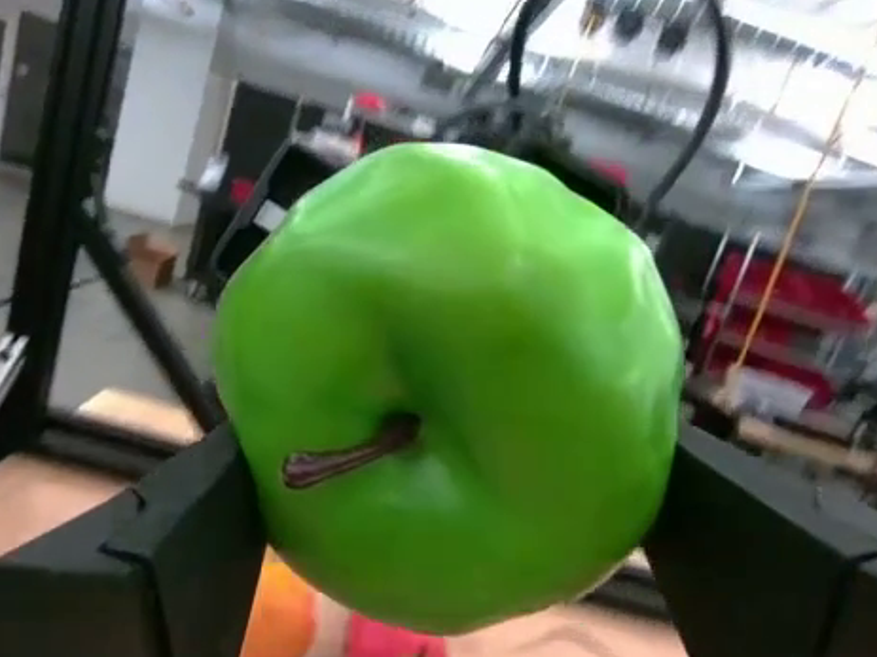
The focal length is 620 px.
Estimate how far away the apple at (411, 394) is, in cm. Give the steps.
Physical span ≈ 6.3 cm
Edge pixels: (241, 447), (674, 314)
Apparent span = √((674 − 241)² + (447 − 314)²) = 453 px
Distance = focal length × physical span ÷ apparent span = 620 × 6.3 ÷ 453 = 8.6 cm
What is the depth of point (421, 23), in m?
3.968
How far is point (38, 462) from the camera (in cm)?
53.7
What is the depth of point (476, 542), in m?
0.080
